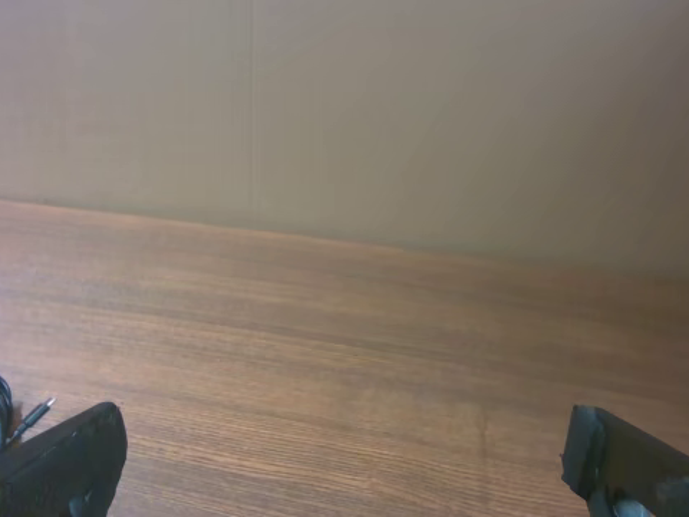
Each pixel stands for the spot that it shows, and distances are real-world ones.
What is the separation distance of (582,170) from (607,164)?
0.03 metres

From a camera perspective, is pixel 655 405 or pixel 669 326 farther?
pixel 669 326

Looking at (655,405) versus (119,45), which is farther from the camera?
(119,45)

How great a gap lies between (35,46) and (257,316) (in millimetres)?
478

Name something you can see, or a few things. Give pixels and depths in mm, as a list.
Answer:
- plain beige wall [472,115]: 562 mm

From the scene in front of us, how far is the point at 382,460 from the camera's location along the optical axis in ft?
1.03

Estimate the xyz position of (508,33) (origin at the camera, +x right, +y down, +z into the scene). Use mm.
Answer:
(186, -255, 520)

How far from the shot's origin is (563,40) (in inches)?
20.28

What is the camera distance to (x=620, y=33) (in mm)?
504

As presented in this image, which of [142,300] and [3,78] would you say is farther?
[3,78]

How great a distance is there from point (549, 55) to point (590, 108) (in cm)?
8.1

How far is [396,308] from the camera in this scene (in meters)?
0.49

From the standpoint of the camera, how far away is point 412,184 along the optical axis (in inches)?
23.95

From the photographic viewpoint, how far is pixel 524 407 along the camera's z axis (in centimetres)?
36.7

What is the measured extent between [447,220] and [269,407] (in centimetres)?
37.0

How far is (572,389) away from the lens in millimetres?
391

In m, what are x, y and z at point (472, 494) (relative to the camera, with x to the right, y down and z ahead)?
(0.082, 0.150, 0.293)

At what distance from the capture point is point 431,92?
558 mm
